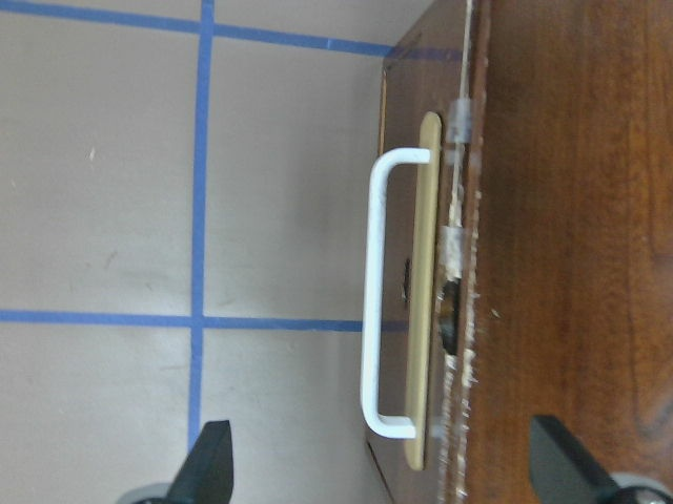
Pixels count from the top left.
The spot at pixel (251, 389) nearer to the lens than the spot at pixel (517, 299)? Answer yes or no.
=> No
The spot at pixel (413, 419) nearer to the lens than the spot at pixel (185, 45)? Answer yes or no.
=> Yes
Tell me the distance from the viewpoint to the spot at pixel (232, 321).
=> 42.3 cm
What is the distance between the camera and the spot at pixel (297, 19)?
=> 40.3 cm
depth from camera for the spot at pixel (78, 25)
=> 37.9 cm
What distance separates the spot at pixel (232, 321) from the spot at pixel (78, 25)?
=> 26.6 cm
